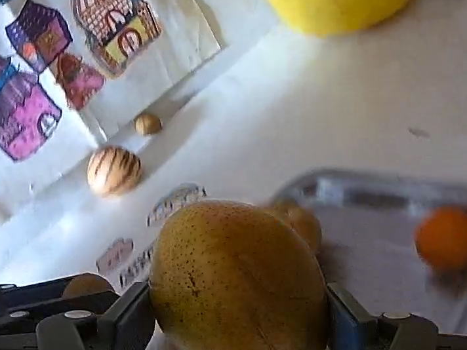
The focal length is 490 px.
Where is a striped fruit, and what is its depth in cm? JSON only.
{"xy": [113, 170], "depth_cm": 44.2}
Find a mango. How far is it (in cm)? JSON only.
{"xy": [237, 285], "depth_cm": 11.4}
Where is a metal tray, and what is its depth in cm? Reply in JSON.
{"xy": [368, 217], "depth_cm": 29.7}
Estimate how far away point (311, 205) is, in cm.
33.0
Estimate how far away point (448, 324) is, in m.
0.216
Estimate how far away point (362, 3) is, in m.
0.442
